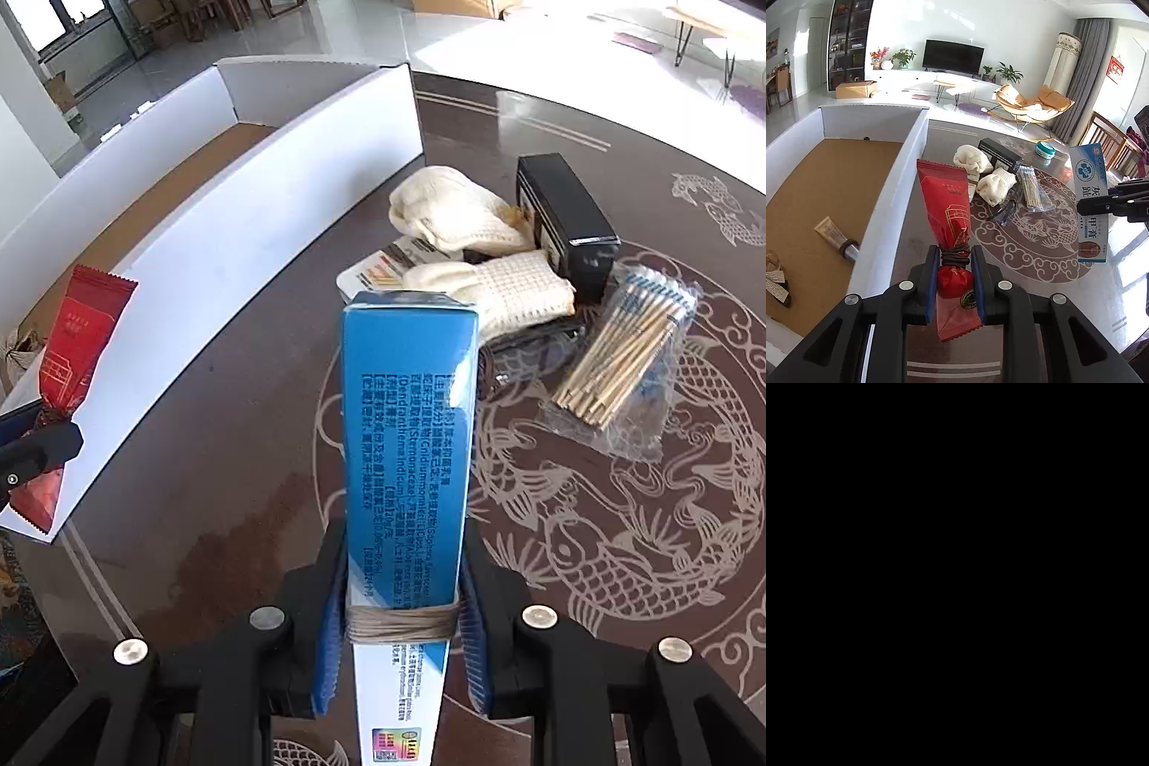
is the camera less than 20 centimeters away from the printed card at [384, 273]
Yes or no?
No.
Checking: how far is the bench remain white socks at [457, 214] from my camera right now? (Unit: cm)
Approximately 25.6 centimeters.
what is distance of the surface at [650, 313] to the camera
(Unit: cm)
Approximately 23.7 centimeters.
What's the camera depth reading for the blue carton at [410, 427]? (Unit: cm)
Approximately 8.3 centimeters.
